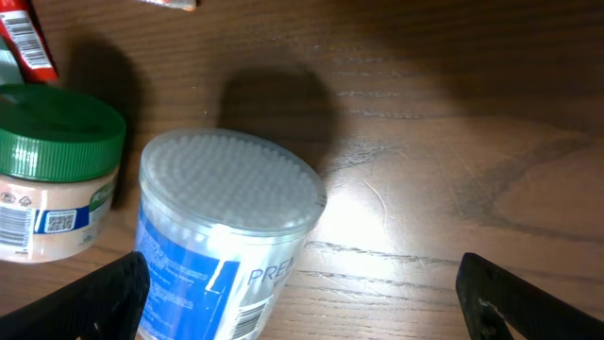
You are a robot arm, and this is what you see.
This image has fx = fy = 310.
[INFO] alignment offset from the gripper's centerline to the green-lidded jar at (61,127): left by 12.0 cm; up by 2.6 cm
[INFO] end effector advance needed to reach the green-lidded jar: 7.4 cm
